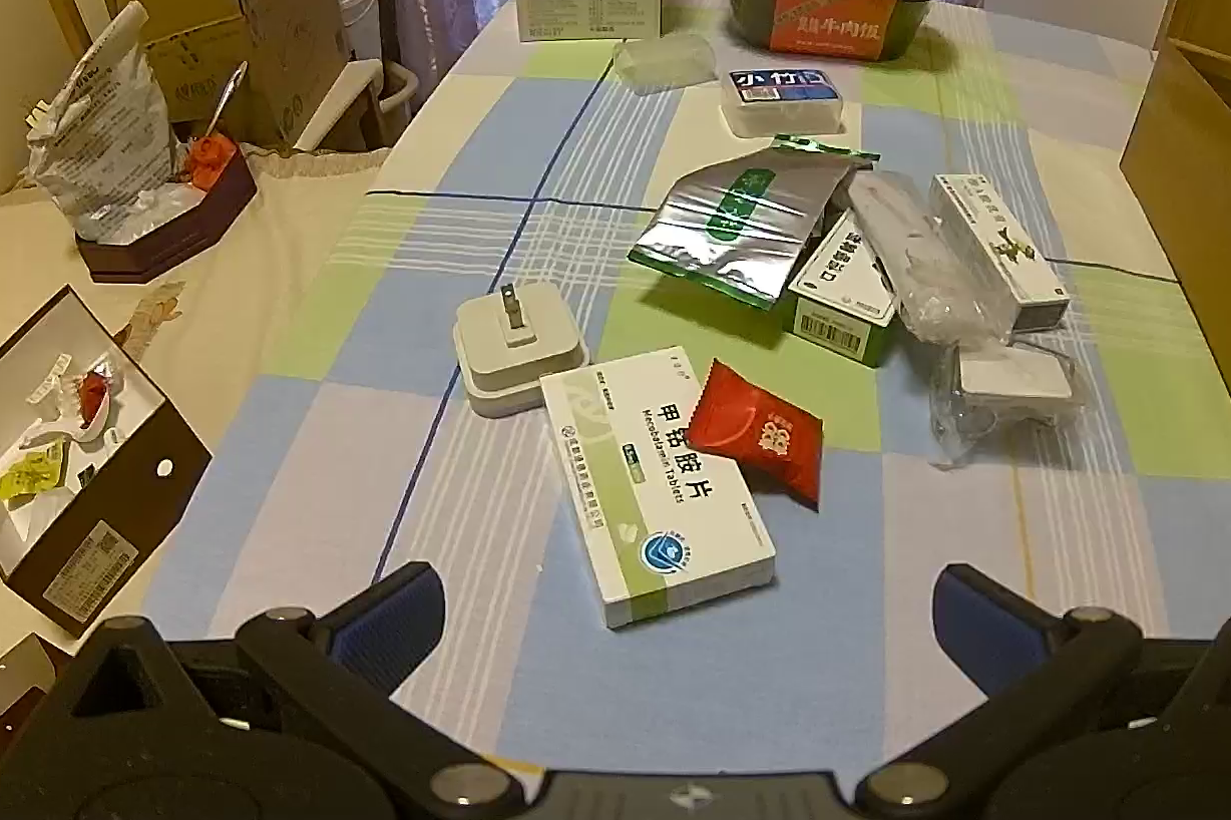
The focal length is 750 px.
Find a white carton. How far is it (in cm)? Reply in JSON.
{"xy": [674, 533], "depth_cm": 29.2}
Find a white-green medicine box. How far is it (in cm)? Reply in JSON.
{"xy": [841, 293], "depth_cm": 38.2}
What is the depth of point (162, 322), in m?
0.775
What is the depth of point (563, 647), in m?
0.285
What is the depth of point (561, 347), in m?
0.355
